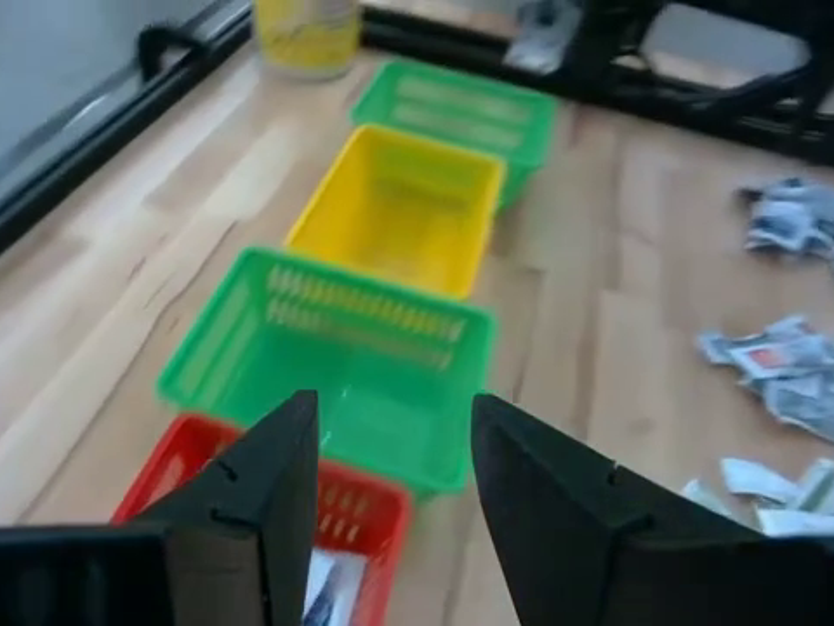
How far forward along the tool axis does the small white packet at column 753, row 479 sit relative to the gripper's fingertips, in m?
0.173 m along the approach axis.

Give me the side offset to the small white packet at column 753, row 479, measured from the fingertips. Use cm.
About 22.0 cm to the right.

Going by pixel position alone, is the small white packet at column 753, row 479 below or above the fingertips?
The small white packet at column 753, row 479 appears below the fingertips in the picture.

